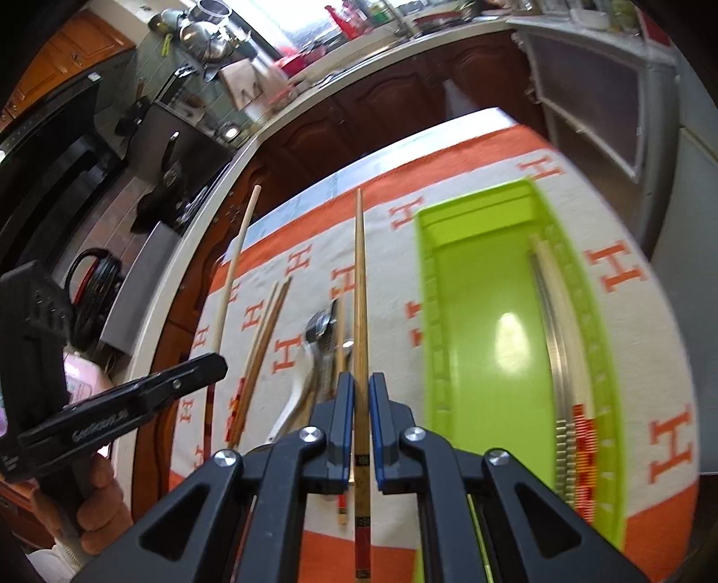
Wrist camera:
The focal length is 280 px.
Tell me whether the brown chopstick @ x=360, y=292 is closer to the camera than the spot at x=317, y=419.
no

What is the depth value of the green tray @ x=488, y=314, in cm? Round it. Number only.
20

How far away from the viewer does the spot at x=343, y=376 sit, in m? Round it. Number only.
0.11

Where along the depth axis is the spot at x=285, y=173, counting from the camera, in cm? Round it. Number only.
104

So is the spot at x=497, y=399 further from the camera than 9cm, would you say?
yes

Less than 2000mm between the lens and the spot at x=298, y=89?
yes

